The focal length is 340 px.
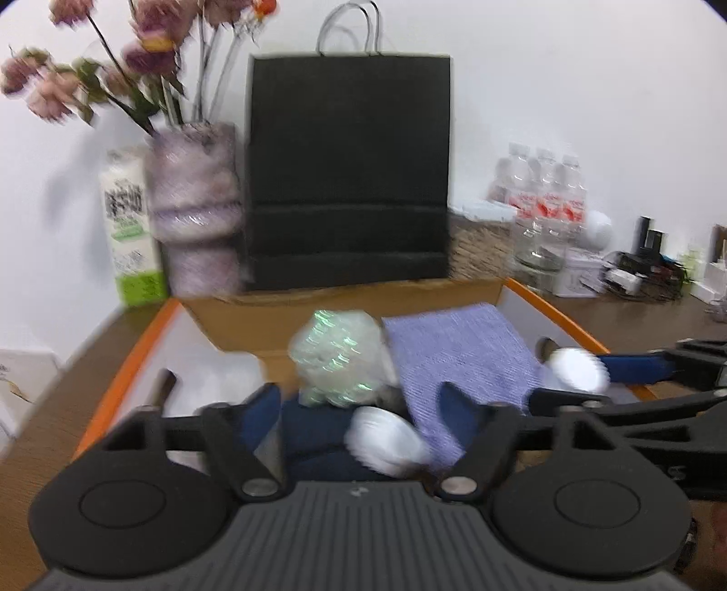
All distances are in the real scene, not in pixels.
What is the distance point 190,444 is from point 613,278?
67.0 cm

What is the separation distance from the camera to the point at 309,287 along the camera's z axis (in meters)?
0.439

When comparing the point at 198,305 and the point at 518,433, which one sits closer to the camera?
the point at 518,433

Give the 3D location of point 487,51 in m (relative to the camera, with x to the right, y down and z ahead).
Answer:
(0.212, -0.421, 0.421)

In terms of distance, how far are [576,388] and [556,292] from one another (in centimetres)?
36.7

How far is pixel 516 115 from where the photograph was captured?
473 millimetres

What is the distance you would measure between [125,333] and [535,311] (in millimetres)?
472

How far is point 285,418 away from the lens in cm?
21.4

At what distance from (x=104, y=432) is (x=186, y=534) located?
143 millimetres

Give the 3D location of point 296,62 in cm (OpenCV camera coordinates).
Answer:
(-7.9, -29.5, 33.2)

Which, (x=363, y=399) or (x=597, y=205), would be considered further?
(x=597, y=205)

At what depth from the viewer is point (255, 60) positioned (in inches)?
12.74

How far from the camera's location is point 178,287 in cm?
43.0

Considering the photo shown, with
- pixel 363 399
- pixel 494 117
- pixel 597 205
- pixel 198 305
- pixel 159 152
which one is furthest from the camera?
pixel 597 205

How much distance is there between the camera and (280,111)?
13.90 inches

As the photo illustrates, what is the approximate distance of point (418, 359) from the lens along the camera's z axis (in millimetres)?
232

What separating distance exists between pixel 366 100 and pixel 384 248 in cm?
19.1

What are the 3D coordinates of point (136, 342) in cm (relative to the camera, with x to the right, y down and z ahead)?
(-27.2, 4.6, 34.4)

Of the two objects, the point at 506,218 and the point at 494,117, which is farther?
the point at 494,117

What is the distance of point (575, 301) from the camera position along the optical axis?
455mm

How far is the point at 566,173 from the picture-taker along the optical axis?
0.500m

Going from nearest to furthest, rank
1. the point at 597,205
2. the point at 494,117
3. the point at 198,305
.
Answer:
the point at 198,305, the point at 494,117, the point at 597,205

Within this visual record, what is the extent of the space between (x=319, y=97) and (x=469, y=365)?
1.121ft
